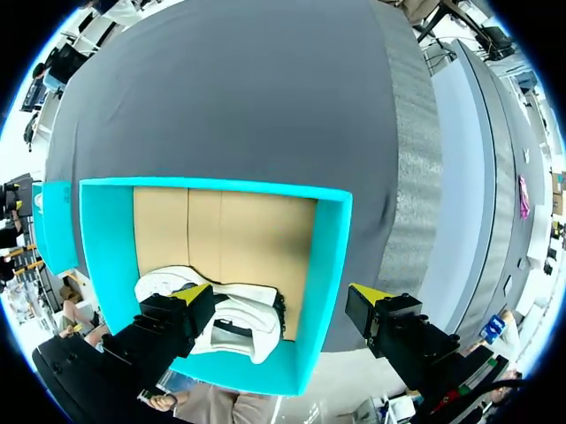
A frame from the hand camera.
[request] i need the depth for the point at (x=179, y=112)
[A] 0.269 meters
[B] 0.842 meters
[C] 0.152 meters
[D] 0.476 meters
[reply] [A] 0.269 meters
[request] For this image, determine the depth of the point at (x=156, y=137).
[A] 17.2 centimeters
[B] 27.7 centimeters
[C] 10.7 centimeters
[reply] [B] 27.7 centimeters
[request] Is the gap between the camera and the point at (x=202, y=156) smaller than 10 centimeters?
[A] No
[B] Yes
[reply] [A] No
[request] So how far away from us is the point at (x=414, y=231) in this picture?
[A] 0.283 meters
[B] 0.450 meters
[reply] [A] 0.283 meters
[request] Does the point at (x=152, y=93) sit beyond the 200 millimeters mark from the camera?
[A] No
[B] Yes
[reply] [B] Yes
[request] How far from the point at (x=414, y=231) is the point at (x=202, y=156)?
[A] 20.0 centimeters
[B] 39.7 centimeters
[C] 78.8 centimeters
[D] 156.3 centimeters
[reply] [B] 39.7 centimeters
